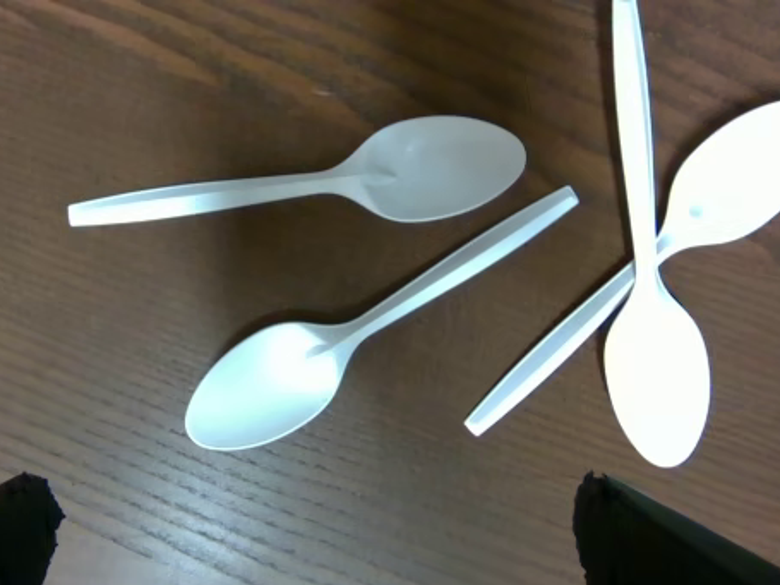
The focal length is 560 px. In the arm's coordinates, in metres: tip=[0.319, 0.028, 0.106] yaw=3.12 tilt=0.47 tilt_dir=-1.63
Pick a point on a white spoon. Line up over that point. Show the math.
White spoon: at (744, 172)
Spot straight below the gripper: (299, 406)
Error right in the picture ≈ 0.162 m
Error up in the picture ≈ 0.087 m
Picture right, in the arm's axes = (cos(yaw), sin(yaw)) = (cos(3.12), sin(3.12)) = (-1.000, 0.022)
Picture up, in the arm's axes = (-sin(yaw), cos(yaw)) = (-0.022, -1.000)
Move = error right × picture right + error up × picture up = 0.162 × (-1.000, 0.022) + 0.087 × (-0.022, -1.000) = (-0.164, -0.083) m
New position = tip + move = (0.319, 0.028) + (-0.164, -0.083) = (0.155, -0.055) m
Distance to move = √((-0.164)² + (-0.083)²) = 0.184 m
Lined up already (within 0.02 m)? 0.184 ≥ 0.02, so no
